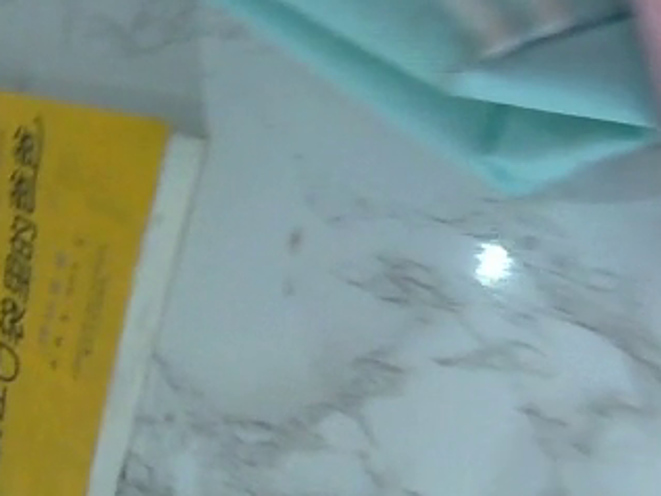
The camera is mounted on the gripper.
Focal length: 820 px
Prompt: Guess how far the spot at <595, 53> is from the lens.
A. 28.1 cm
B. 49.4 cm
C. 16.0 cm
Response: C. 16.0 cm

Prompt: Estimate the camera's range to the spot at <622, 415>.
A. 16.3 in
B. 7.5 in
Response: B. 7.5 in

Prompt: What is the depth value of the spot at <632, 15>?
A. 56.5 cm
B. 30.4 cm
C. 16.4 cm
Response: C. 16.4 cm

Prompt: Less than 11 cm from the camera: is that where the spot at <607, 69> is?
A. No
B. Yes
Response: A. No

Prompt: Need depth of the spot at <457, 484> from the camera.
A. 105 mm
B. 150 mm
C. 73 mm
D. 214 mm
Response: D. 214 mm

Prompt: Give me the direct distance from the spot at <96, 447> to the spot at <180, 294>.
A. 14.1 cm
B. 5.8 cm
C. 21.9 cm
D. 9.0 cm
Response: B. 5.8 cm

